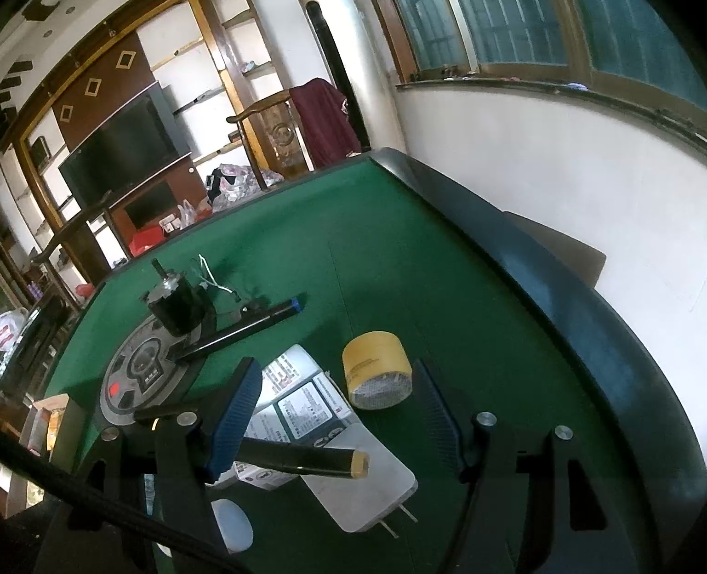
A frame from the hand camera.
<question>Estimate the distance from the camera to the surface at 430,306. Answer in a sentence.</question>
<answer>The camera's distance to the surface at 430,306 comes out to 22 cm.</answer>
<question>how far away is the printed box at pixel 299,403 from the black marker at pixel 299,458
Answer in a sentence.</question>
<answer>A straight line from the black marker at pixel 299,458 to the printed box at pixel 299,403 would be 4 cm long.</answer>
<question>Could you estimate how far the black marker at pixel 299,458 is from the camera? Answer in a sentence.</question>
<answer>From the lens, the black marker at pixel 299,458 is about 11 cm away.</answer>
